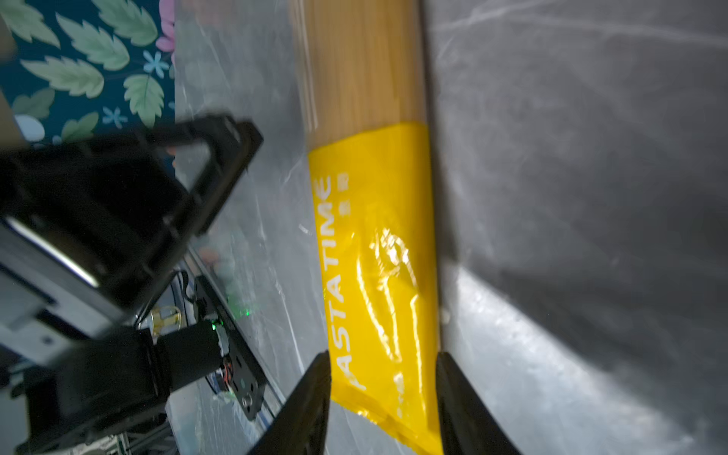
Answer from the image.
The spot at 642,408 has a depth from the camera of 92 millimetres.
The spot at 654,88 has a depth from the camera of 82 millimetres.
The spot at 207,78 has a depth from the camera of 296 millimetres.
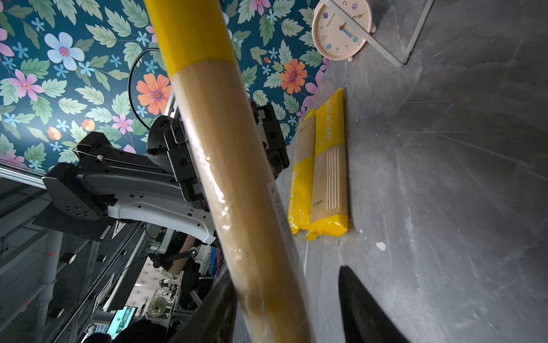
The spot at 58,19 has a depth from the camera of 511 millimetres.
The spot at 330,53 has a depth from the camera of 459 millimetres.
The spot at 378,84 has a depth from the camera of 338 millimetres.
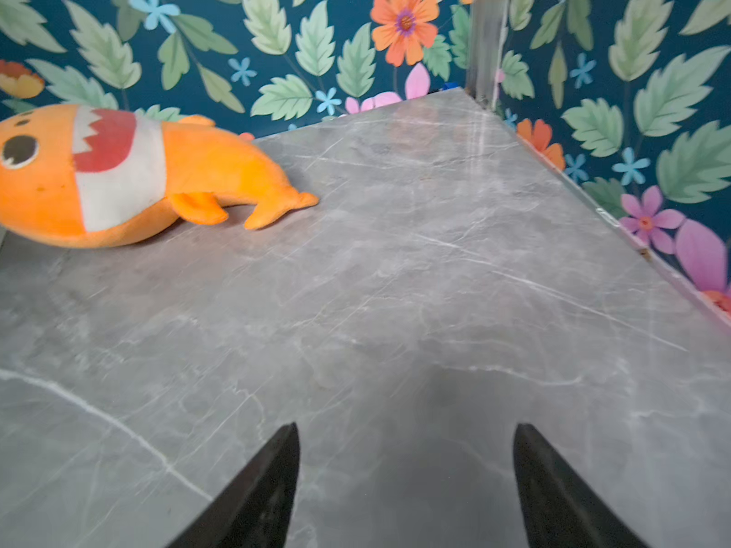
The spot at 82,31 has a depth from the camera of 336 millimetres.
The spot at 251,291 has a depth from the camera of 247 millimetres.
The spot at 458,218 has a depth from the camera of 253 millimetres.
